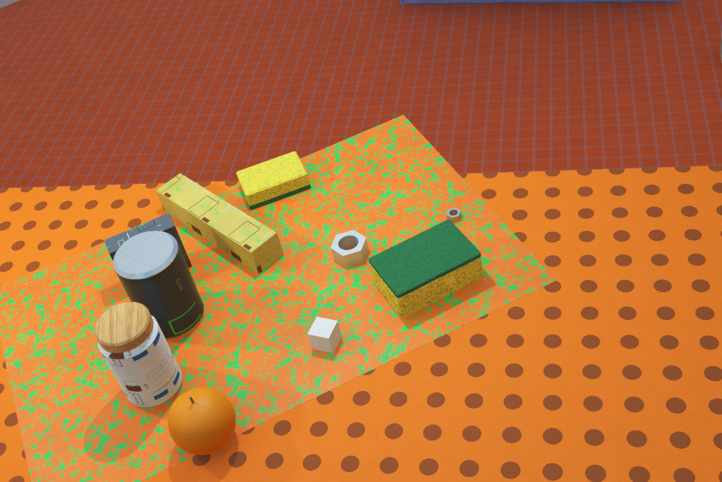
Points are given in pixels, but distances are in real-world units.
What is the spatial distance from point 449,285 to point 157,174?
1.707m

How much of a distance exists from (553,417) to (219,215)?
1.593 ft

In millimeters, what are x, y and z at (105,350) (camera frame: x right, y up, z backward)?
(-262, -112, -936)

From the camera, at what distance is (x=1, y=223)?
1.270m

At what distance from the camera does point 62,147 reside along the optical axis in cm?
275.3

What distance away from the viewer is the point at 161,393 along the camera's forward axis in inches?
38.53

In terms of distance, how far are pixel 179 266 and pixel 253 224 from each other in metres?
0.138

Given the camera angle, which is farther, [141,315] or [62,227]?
[62,227]

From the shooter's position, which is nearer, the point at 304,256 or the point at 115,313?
the point at 115,313

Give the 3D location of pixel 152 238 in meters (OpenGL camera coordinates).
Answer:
(-0.234, 0.003, -1.023)

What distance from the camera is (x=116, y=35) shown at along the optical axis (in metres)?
3.185

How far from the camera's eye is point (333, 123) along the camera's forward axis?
2.609 meters

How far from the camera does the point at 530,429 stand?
895 millimetres

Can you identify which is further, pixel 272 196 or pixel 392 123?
pixel 392 123

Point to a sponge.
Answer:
[273, 180]

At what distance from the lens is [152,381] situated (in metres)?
0.962

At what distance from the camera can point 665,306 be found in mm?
975

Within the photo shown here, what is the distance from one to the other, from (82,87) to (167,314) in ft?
7.045

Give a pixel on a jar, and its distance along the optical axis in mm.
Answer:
(138, 354), 931 mm
